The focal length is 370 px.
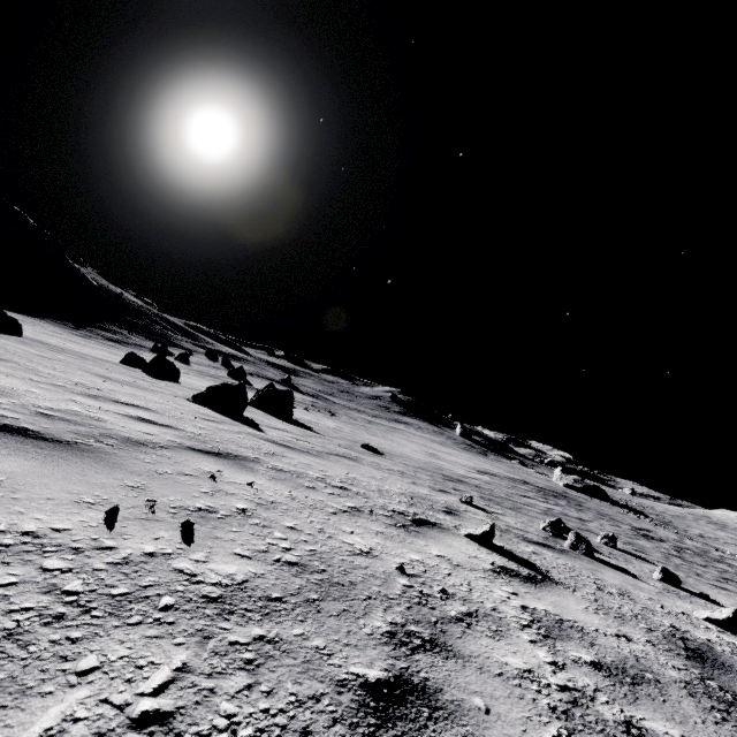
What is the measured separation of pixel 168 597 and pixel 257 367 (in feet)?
194

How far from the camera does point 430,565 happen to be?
8.09 feet

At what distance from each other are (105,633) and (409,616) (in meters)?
1.18

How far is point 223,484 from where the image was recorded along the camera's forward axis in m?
2.76

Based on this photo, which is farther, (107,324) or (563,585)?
(107,324)

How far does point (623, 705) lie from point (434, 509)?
3.38 metres

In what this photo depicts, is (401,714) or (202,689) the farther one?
(401,714)

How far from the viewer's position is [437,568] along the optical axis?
2.47m

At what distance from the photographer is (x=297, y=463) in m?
4.83

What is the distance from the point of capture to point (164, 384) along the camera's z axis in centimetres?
1115

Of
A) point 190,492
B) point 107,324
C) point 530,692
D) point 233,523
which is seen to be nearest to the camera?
point 530,692

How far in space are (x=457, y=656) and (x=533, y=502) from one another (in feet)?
50.8

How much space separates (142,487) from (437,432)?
75182 mm

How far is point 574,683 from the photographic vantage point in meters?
1.55

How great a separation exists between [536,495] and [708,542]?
2594 cm

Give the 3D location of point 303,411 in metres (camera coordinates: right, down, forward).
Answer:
(-4.19, 2.78, 23.73)

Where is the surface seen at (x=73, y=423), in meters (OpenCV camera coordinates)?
(-2.44, 0.45, 3.04)

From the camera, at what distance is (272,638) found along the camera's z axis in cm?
122

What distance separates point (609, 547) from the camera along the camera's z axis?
7805 mm

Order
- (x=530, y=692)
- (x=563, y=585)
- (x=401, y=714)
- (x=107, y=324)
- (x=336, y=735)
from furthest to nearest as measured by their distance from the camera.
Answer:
1. (x=107, y=324)
2. (x=563, y=585)
3. (x=530, y=692)
4. (x=401, y=714)
5. (x=336, y=735)

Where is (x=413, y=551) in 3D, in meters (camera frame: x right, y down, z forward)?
(0.33, 1.33, 2.69)

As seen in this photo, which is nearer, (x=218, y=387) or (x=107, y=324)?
(x=218, y=387)

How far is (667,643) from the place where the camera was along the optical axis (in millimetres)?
2516
